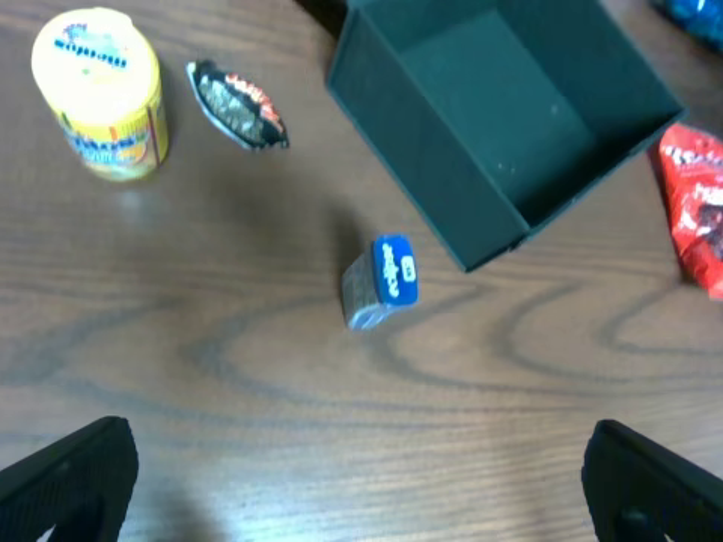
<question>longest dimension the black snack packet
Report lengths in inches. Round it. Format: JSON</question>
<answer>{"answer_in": 3}</answer>
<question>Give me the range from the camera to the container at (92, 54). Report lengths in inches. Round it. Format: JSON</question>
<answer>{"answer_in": 9}</answer>
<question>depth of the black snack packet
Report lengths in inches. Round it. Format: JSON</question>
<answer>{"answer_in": 13}</answer>
